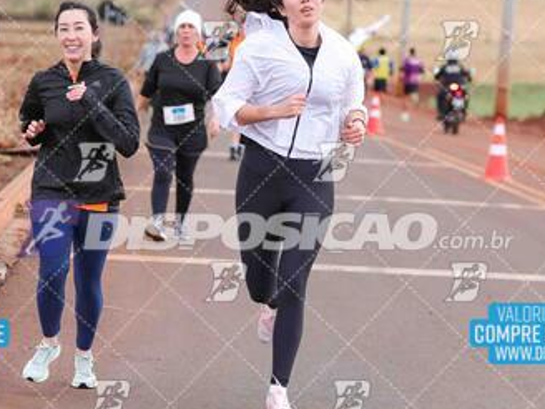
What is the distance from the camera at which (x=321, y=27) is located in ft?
26.0

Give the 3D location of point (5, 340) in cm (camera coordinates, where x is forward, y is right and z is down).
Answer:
(947, -154, 78)

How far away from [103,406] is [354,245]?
6.14m

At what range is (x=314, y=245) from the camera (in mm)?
7793

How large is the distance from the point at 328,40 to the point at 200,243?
601 centimetres

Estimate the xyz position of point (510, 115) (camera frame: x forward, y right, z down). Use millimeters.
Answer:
(40231, 5807, -2166)

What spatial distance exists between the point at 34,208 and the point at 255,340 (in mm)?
2027

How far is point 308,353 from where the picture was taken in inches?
377

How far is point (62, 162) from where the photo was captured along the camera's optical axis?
8.34 meters

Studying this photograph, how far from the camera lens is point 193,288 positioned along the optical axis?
37.8 feet

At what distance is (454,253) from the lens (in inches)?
542

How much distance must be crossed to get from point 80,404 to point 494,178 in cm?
1316

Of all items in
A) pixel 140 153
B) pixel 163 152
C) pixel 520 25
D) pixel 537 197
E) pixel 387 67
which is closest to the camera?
pixel 163 152

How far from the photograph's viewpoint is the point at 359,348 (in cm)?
969

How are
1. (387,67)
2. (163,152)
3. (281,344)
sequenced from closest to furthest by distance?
(281,344) < (163,152) < (387,67)

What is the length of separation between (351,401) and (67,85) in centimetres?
214

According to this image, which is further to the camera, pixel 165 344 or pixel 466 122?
pixel 466 122

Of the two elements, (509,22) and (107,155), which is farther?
(509,22)

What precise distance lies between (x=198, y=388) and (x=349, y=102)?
1722mm

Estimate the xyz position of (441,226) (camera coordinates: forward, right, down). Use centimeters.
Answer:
(1537, 157, 21)

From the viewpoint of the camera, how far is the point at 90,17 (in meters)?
8.35

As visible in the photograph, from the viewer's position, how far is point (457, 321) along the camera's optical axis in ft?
34.9

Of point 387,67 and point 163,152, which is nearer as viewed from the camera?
point 163,152
